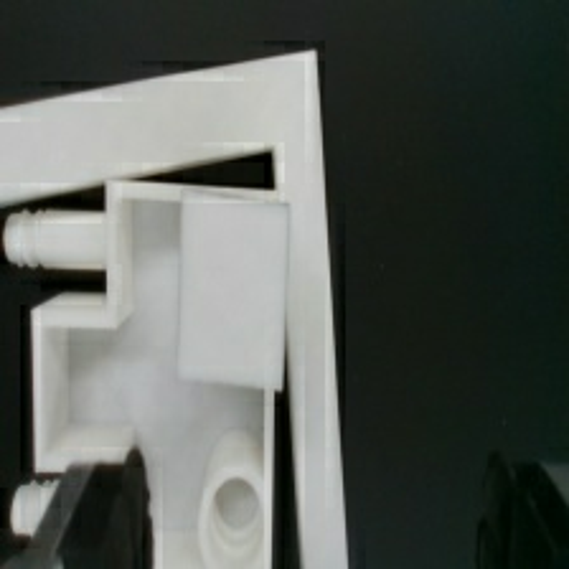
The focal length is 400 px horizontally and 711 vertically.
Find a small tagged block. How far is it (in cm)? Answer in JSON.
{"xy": [234, 273], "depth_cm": 11.0}
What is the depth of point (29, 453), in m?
0.195
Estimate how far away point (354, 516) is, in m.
0.213
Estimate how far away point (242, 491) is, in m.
0.201
